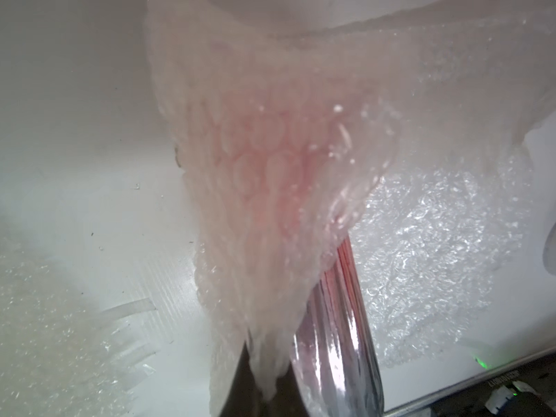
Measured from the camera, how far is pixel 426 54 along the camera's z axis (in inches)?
7.25

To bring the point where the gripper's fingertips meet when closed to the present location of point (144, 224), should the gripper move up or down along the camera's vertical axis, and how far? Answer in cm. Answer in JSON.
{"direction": "up", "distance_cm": 3.9}

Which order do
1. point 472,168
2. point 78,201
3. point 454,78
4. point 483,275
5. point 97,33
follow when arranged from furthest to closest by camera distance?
point 483,275
point 472,168
point 454,78
point 78,201
point 97,33

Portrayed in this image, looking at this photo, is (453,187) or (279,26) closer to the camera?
(279,26)

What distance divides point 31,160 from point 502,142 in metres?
0.372

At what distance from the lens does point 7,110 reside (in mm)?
130

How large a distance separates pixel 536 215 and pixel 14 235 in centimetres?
46.4

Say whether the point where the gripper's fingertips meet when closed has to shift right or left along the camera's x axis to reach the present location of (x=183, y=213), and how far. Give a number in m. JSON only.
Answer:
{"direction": "left", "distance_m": 0.066}

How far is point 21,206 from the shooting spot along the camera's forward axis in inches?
5.67

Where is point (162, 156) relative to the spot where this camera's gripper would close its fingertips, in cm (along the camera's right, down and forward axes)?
(-7.5, -8.3, 6.2)

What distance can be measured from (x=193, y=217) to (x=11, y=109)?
12.2 cm

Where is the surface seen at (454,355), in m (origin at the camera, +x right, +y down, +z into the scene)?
(0.212, 0.166, 0.295)

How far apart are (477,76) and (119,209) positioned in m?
0.296

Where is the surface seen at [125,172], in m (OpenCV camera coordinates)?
(-0.105, -0.023, 0.154)

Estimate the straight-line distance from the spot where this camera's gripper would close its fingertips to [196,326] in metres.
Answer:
0.132

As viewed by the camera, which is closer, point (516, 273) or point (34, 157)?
point (34, 157)

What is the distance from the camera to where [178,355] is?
204 millimetres

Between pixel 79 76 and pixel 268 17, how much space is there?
0.405ft

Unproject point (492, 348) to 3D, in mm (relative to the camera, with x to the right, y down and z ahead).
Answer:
(267, 164, 308)

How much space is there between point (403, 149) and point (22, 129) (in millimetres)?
271

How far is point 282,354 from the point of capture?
77 millimetres

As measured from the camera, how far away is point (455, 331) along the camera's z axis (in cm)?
28.3

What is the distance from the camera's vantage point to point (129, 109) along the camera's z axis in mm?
146

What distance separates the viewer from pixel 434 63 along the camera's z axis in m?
0.188

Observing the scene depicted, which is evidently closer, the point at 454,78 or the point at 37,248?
the point at 37,248

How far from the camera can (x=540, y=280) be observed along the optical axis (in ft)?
0.959

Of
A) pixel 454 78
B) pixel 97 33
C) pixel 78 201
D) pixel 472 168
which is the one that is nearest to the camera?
pixel 97 33
